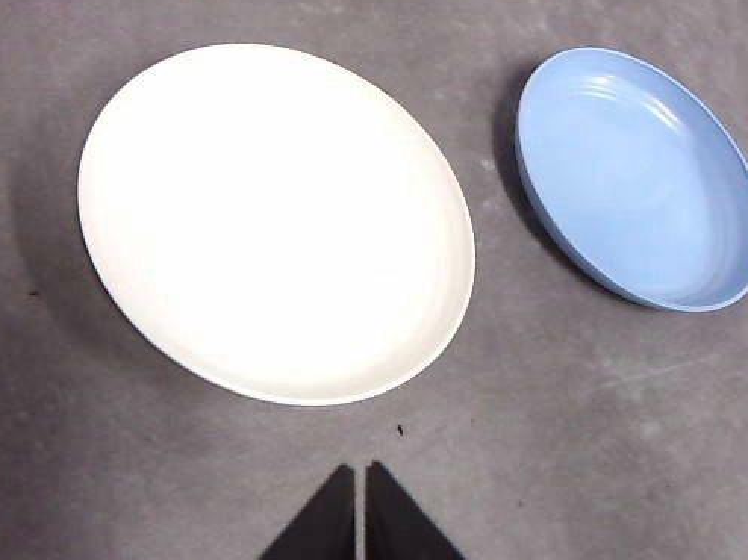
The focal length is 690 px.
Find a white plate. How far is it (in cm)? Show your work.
Position in the image: (276, 220)
Opposite edges: (90, 131), (462, 317)
Size in the image = √((462 - 90)² + (317 - 131)²) = 416 px
Physical size ≈ 20.2 cm
Depth = focal length · physical size / size in the image = 690 · 20.2 / 416 = 33.5 cm
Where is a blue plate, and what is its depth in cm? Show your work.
Position in the image: (641, 176)
Opposite edges: (530, 75), (747, 292)
Size in the image = √((747 - 530)² + (292 - 75)²) = 307 px
Physical size ≈ 20.1 cm
Depth = focal length · physical size / size in the image = 690 · 20.1 / 307 = 45.2 cm
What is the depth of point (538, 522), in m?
0.36
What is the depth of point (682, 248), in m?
0.47
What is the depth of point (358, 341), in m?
0.35
